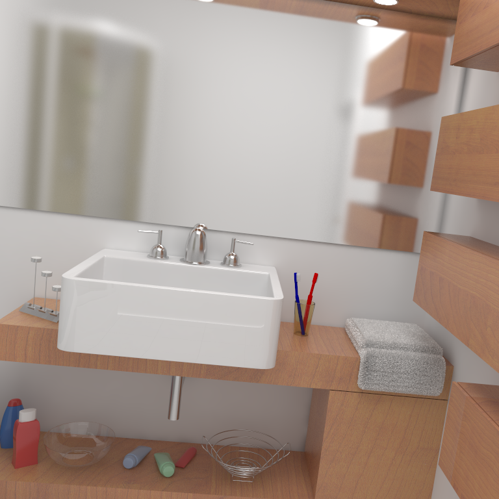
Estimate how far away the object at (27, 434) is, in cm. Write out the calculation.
Opposite edges: (27, 408), (24, 466)
True size ~ 20.4 cm
Apparent size = sqrt((27 - 24)**2 + (466 - 408)**2) = 58 px
Focal length ~ 580 px
Depth = focal length * true size / apparent size = 580 * 20.4 / 58 = 204.0 cm
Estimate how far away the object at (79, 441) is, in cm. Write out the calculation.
Opposite edges: (43, 439), (114, 439)
True size ~ 25.7 cm
Apparent size = 114 - 43 = 71 px
Depth = focal length * true size / apparent size = 580 * 25.7 / 71 = 209.9 cm
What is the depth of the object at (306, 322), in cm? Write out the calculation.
Opposite edges: (305, 299), (299, 335)
True size ~ 13.3 cm
Apparent size = sqrt((305 - 299)**2 + (335 - 299)**2) = 36 px
Depth = focal length * true size / apparent size = 580 * 13.3 / 36 = 214.3 cm
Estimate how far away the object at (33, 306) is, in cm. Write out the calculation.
Opposite edges: (40, 257), (28, 313)
True size ~ 19.8 cm
Apparent size = sqrt((40 - 28)**2 + (313 - 257)**2) = 57 px
Depth = focal length * true size / apparent size = 580 * 19.8 / 57 = 201.5 cm
